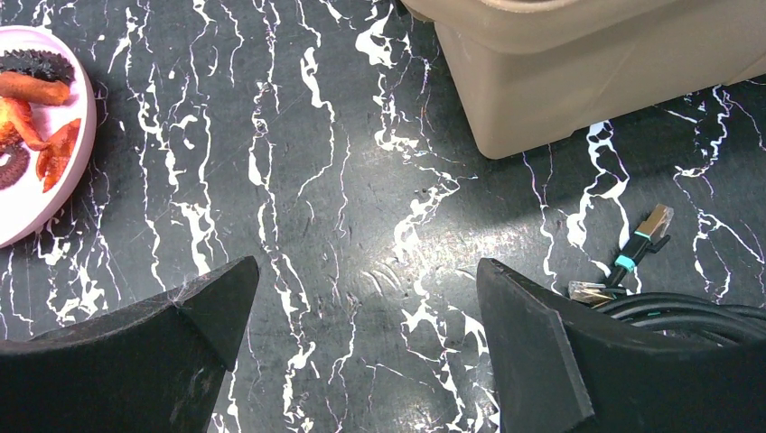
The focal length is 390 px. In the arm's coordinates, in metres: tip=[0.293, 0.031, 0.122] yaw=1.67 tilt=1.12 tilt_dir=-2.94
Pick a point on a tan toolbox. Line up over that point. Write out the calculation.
Tan toolbox: pixel (562, 63)
Spot straight below the gripper: (407, 286)
Gap right in the picture ≈ 0.079 m
Gap up in the picture ≈ 0.075 m
Picture right, in the arm's axes = (cos(yaw), sin(yaw)) = (cos(1.67), sin(1.67)) = (-0.099, 0.995)
Picture up, in the arm's axes = (-sin(yaw), cos(yaw)) = (-0.995, -0.099)
Move = gap right × picture right + gap up × picture up = 0.079 × (-0.099, 0.995) + 0.075 × (-0.995, -0.099) = (-0.082, 0.071) m
New position = tip + move = (0.293, 0.031) + (-0.082, 0.071) = (0.211, 0.102) m
Distance to move = √((-0.082)² + 0.071²) = 0.108 m
Lined up to begin with (within 0.02 m)? 0.108 ≥ 0.02, so no
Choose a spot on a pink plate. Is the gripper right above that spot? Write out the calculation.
Pink plate: pixel (30, 207)
Spot straight below the gripper: (407, 286)
Gap right in the picture ≈ -0.307 m
Gap up in the picture ≈ 0.070 m
Picture right, in the arm's axes = (cos(yaw), sin(yaw)) = (cos(1.67), sin(1.67)) = (-0.099, 0.995)
Picture up, in the arm's axes = (-sin(yaw), cos(yaw)) = (-0.995, -0.099)
Move = gap right × picture right + gap up × picture up = -0.307 × (-0.099, 0.995) + 0.070 × (-0.995, -0.099) = (-0.039, -0.312) m
New position = tip + move = (0.293, 0.031) + (-0.039, -0.312) = (0.254, -0.281) m
Distance to move = √((-0.039)² + (-0.312)²) = 0.314 m
Lined up (within 0.02 m)? 0.314 ≥ 0.02, so no
